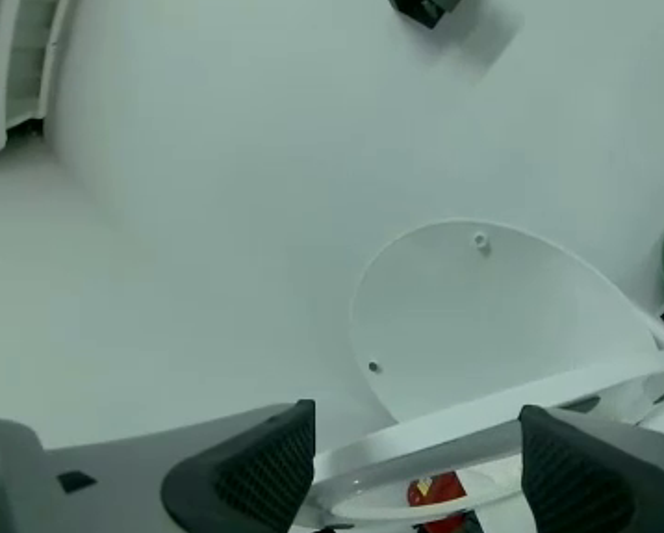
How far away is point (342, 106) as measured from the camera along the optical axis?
595 millimetres

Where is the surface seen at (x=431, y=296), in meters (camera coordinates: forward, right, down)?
(0.342, 0.126, 0.039)

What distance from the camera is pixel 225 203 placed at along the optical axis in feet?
2.753

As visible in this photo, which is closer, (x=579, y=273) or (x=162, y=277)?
(x=579, y=273)

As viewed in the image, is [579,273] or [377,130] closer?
[579,273]

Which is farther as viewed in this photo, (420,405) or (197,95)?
(197,95)

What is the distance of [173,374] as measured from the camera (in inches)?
31.65

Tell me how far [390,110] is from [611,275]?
0.675m

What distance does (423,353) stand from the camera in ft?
1.216

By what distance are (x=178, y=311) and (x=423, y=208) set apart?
2.882ft

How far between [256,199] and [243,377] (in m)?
0.556

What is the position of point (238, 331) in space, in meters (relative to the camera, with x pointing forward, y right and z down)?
(1.026, -0.343, 0.231)

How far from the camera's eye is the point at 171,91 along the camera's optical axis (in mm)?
766

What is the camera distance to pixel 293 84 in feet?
2.028

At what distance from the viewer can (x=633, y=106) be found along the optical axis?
319mm

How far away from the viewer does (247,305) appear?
3.218 ft

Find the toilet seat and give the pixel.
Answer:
(434, 448)

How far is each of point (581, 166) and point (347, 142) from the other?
1.743 feet
